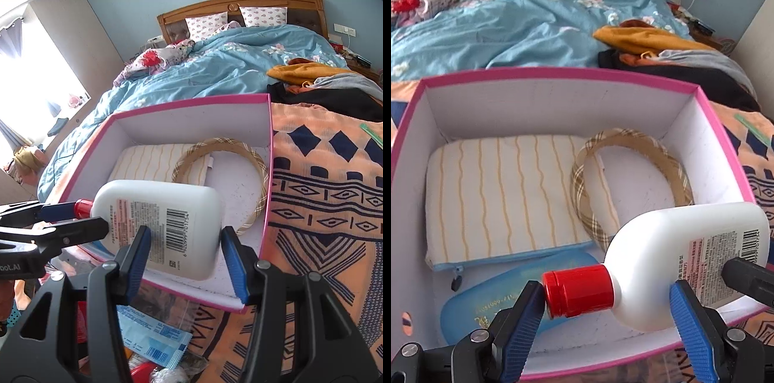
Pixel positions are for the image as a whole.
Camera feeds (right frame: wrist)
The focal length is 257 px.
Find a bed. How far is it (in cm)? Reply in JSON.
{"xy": [507, 23], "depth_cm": 56.7}
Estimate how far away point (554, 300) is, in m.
0.11
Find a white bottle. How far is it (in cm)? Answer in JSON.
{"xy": [690, 255], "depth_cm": 12.3}
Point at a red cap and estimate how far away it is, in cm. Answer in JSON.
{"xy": [577, 291], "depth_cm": 10.9}
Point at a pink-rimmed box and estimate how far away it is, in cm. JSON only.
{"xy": [398, 159], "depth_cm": 14.4}
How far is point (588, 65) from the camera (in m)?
0.53
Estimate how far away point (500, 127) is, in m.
0.25
